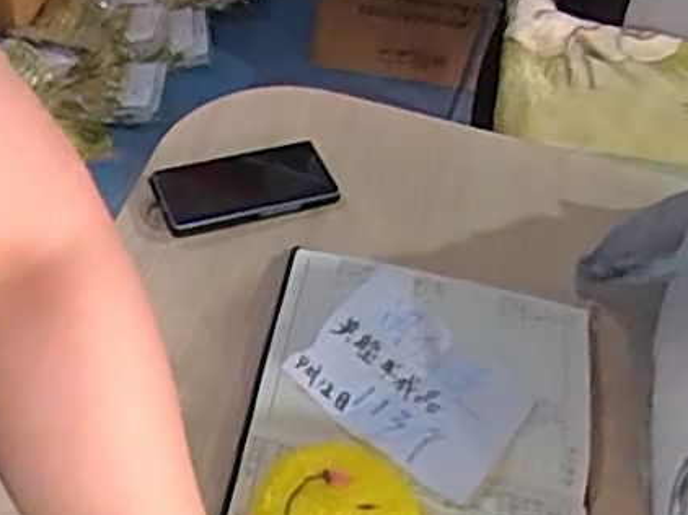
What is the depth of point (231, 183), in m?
0.82
